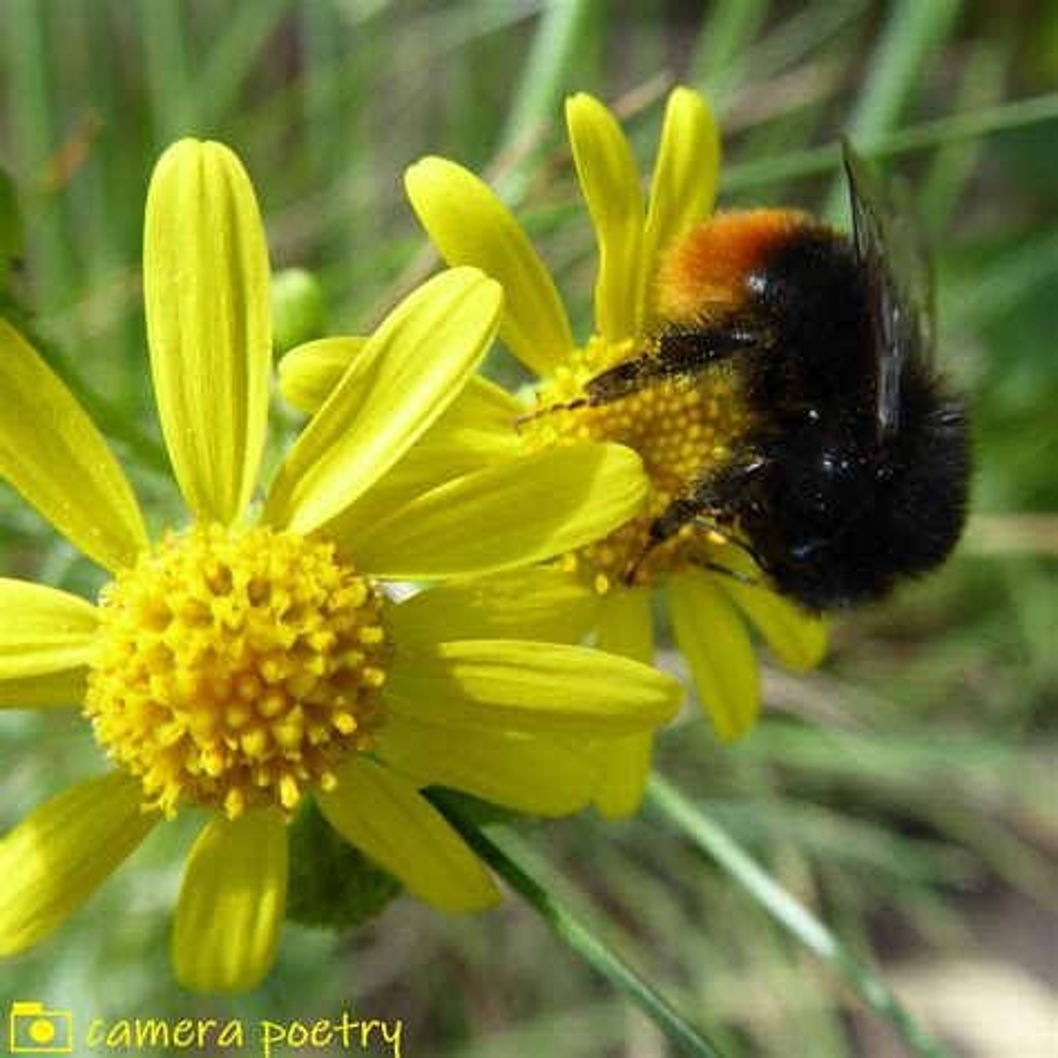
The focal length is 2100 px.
In this photo, does the bumblebee lie less than 0.15 metres from the point the shot was taken from? Return JSON. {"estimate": true}
What depth does the camera see the yellow petal at (206, 324) at (meters)? Return JSON. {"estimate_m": 0.061}
what is distance of the yellow flower at (635, 418) to the camera
Measure in meters. Return JSON. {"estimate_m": 0.068}
